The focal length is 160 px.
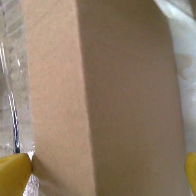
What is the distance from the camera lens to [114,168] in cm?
7.1

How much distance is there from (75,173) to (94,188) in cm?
1.1

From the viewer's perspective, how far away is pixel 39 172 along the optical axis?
0.295ft

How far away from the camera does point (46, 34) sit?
7.9cm

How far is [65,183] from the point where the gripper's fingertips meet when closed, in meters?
0.027

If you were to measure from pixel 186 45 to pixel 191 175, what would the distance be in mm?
154

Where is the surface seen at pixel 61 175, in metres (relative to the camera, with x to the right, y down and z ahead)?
(-0.017, 0.037, 0.077)

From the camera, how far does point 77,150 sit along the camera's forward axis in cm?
7.1

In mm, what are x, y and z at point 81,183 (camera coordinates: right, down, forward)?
(-7, 37, 69)

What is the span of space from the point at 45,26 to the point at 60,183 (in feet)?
0.249

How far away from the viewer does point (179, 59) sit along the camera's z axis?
188 millimetres

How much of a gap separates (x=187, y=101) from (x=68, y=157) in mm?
163

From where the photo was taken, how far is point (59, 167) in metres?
0.078

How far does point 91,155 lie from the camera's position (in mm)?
66

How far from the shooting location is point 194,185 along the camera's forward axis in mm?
83

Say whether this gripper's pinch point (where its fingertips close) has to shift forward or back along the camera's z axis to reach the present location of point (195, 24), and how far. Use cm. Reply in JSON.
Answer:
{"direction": "forward", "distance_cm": 8.6}

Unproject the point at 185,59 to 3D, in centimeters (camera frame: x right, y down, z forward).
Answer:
(10.4, -4.6, 18.4)

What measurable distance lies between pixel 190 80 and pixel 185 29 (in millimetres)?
61

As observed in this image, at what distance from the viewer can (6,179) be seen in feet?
0.246

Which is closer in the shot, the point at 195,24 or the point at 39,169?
the point at 39,169

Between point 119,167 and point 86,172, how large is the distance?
0.053 ft

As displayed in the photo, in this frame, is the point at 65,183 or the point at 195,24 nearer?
the point at 65,183

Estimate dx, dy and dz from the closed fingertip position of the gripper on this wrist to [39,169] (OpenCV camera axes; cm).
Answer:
(-3.8, 0.3, -0.4)
